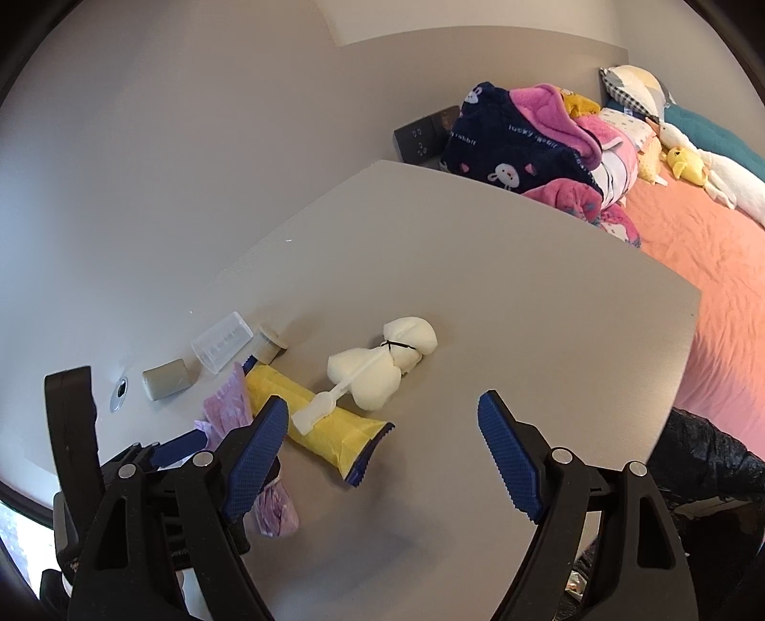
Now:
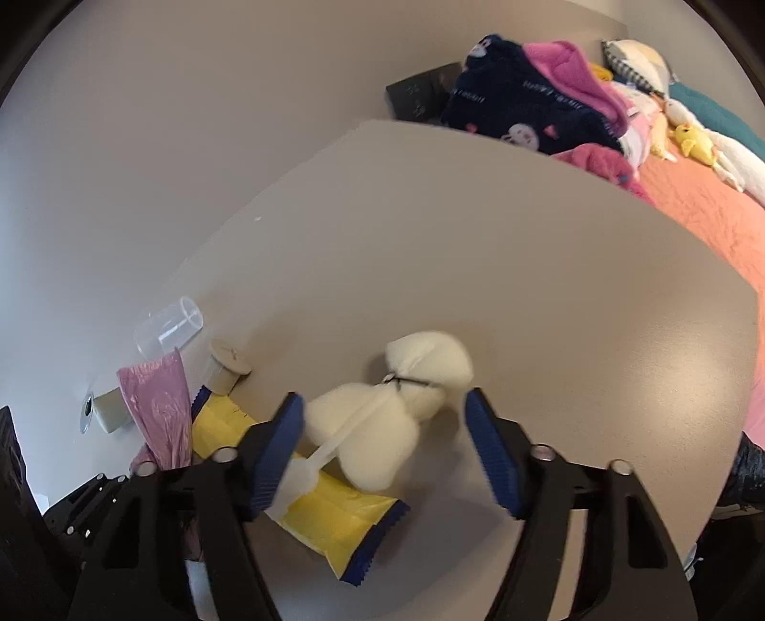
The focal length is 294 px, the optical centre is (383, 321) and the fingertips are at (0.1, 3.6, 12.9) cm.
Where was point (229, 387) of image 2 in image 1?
[271, 358]
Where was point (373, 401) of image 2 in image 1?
[374, 355]
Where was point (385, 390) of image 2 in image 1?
[381, 349]
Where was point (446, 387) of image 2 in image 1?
[419, 350]
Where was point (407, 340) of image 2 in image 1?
[396, 321]
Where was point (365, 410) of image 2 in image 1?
[368, 360]
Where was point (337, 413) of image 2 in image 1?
[351, 361]
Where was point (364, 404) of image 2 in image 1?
[368, 357]
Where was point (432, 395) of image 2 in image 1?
[411, 353]
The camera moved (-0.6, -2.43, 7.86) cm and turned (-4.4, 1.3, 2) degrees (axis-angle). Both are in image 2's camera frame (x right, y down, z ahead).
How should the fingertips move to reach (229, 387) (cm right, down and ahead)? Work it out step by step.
Same point in image 1: (271, 358)
Lens distortion: too large to triangulate
Depth by eye ≈ 16.4 cm
Right of the camera ≈ -9.7 cm
Down from the camera ≈ 4.2 cm
From the fingertips = (right, down, depth) - fingertips = (-9.7, 4.2, 16.4) - (0.1, 3.6, 12.9) = (-9.8, 0.6, 3.5) cm
Is that point where the fingertips would close? no
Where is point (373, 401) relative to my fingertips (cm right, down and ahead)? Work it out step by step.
Same point in image 1: (374, 355)
Lens distortion: small
Without the rotation = (374, 355) rotated by (4.4, -1.3, -2) degrees = (368, 333)
Shift in y = 333 - 401 = -68 px
Pixels from centre = 333 - 321 = 12 px
Depth = (focal length * move down - pixels from centre * move ahead) / shift = (294 * (-2.43) - 12 * 7.86) / (-68) = (-714.42 - 94.32) / (-68) = -808.74 / (-68) = 11.9 cm
Right of the camera = (x - centre x) * depth / focal length = (373 - 383) * 11.9 / 294 = -0.4 cm
Down from the camera = (y - centre y) * depth / focal length = (401 - 321) * 11.9 / 294 = 3.2 cm
From the fingertips = (right, down, depth) - fingertips = (-0.4, 3.2, 11.9) - (0.1, 3.6, 12.9) = (-0.5, -0.4, -1.0) cm
Is that point where the fingertips would close? yes
